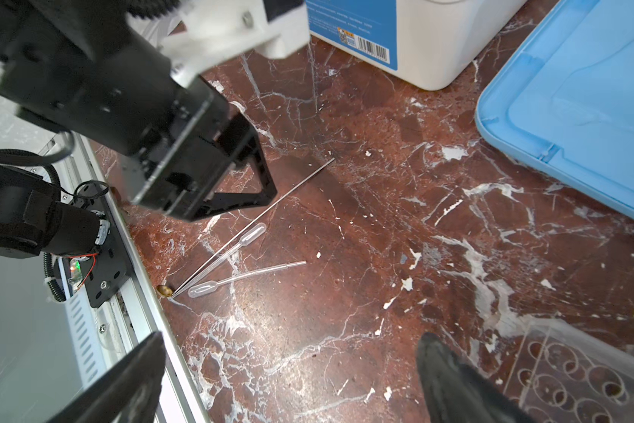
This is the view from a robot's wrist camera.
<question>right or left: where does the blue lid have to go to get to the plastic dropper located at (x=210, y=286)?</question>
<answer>Left.</answer>
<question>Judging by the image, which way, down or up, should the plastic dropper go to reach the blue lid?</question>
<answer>Up.</answer>
